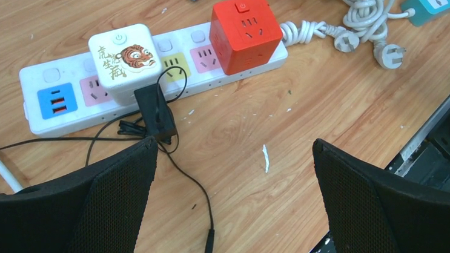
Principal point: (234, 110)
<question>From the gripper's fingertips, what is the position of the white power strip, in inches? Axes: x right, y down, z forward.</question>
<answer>-7.2, -2.3, 5.2</answer>
